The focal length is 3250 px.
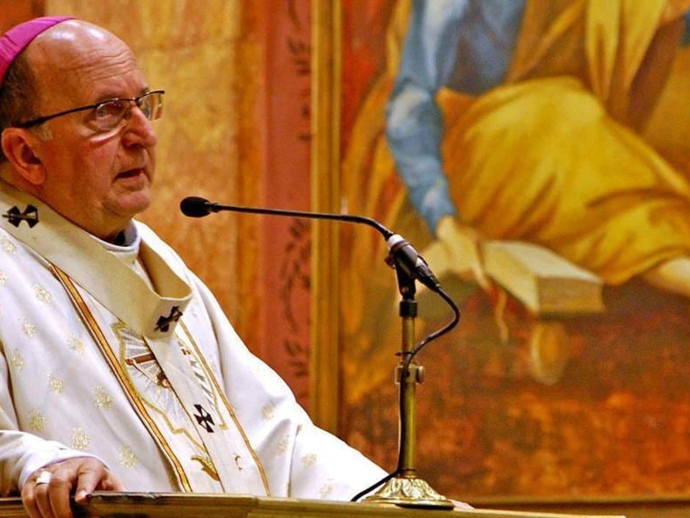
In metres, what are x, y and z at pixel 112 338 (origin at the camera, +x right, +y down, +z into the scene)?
(-0.45, 0.15, 6.26)

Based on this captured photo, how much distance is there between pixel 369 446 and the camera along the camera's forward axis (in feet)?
39.5

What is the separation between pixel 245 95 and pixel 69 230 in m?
6.00

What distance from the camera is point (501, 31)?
12.2 metres

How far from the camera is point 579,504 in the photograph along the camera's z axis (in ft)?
38.3

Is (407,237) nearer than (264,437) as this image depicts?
No

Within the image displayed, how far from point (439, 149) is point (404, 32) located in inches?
18.5

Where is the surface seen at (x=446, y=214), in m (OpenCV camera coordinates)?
(0.38, -0.17, 12.23)

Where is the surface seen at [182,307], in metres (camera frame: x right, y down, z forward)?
(-0.33, 0.10, 6.55)

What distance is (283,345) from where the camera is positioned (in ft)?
39.7

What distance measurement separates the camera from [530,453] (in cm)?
1178

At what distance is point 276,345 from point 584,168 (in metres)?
1.32

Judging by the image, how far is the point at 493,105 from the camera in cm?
1224

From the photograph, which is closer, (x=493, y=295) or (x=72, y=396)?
(x=72, y=396)

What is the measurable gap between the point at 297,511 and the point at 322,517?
0.27 feet

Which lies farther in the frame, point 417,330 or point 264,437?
point 417,330

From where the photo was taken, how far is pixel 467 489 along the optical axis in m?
11.9

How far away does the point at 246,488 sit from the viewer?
6.31 m

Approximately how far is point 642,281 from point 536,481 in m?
0.83

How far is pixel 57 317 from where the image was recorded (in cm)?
609

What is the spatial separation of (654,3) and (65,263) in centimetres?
610
